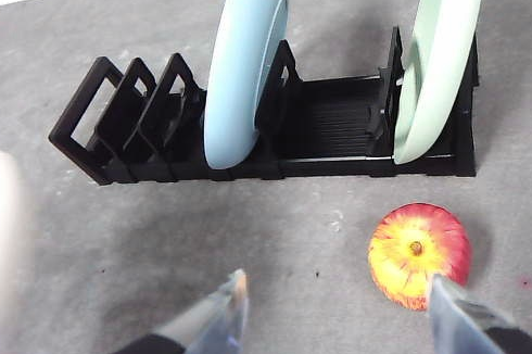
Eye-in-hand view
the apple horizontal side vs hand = right
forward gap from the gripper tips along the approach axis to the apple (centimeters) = 17
